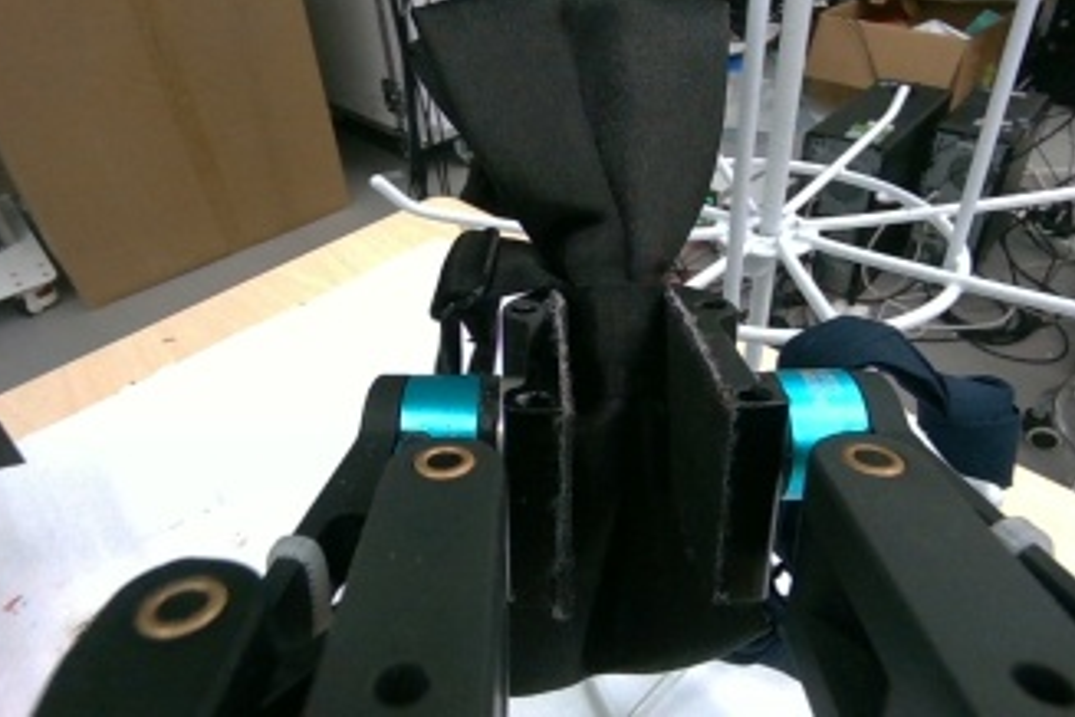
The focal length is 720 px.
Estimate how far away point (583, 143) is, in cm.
10.9
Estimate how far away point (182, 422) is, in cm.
45.1
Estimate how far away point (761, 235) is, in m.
0.191
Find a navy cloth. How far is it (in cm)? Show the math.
Pixel: (968, 412)
Endpoints: (813, 328), (1015, 447)
Size in pixels = √((1015 - 813)² + (447 - 328)²) = 234 px
True size ≈ 4.9 cm
Distance = focal length × true size / size in pixels = 720 × 4.9 / 234 = 15.1 cm
